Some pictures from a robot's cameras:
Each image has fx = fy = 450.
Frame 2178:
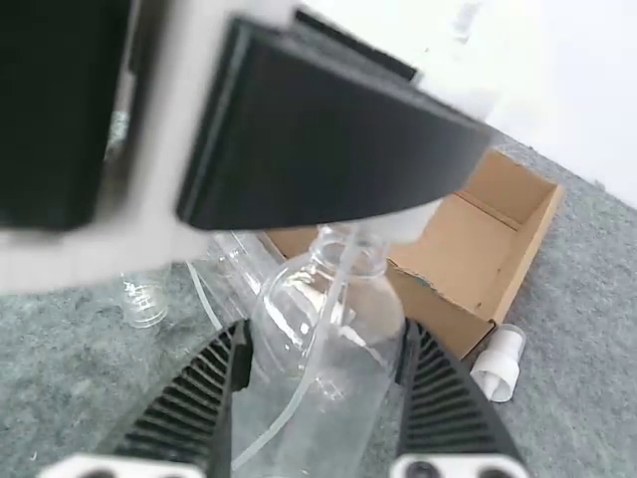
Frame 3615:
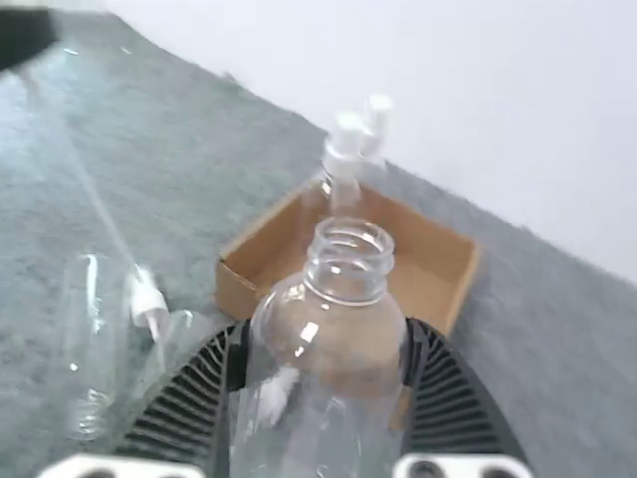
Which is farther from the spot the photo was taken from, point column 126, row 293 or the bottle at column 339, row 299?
Point column 126, row 293

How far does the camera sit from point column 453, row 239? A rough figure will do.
15 in

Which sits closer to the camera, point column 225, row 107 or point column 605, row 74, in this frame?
Point column 605, row 74

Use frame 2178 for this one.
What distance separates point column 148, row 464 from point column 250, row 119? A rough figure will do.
2 in

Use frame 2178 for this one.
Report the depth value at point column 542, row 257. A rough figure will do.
13 in

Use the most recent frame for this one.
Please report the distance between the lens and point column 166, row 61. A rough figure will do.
23 in

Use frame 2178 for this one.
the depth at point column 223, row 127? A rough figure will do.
2 in

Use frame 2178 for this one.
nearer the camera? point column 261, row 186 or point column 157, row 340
Point column 261, row 186

